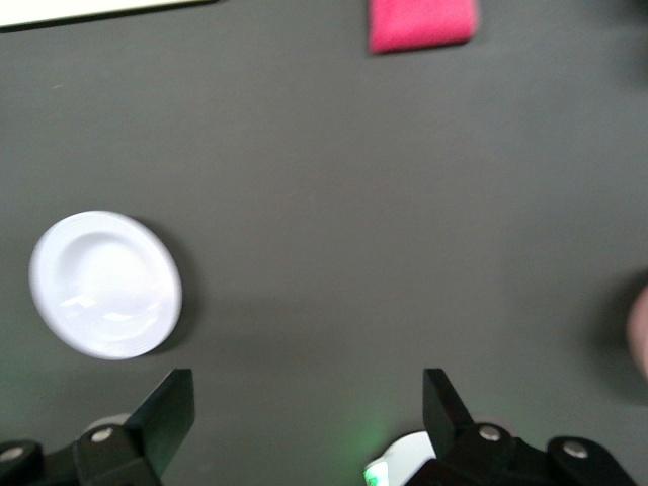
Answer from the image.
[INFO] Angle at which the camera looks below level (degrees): 77
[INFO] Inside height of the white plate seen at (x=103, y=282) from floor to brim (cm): 2.3
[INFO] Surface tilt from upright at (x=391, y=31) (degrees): 85
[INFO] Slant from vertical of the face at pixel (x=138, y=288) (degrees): 79
